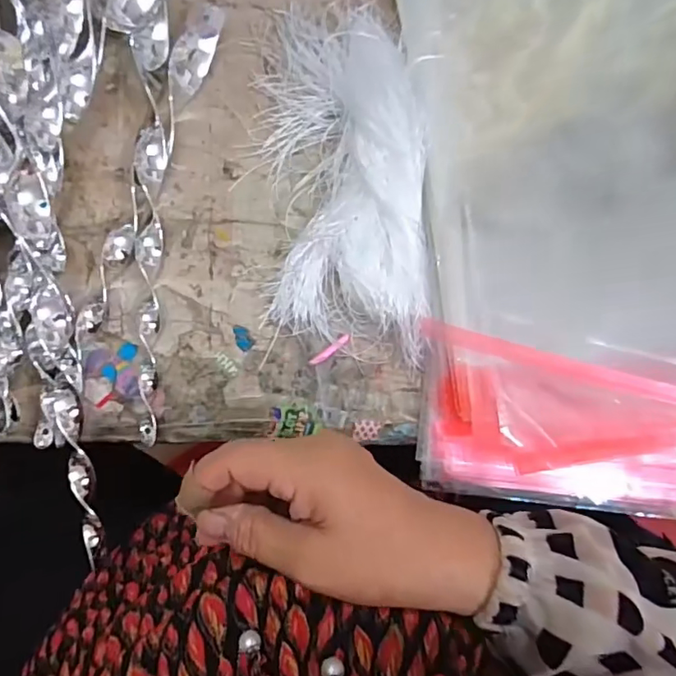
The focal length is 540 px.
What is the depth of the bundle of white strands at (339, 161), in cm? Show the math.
Edges: (341, 9), (350, 340)
Physical size ≈ 21.5 cm
Size in the image = sqrt((350 - 341)^2 + (340 - 9)^2) = 331 px
Distance = focal length * physical size / size in the image = 540 * 21.5 / 331 = 35.1 cm
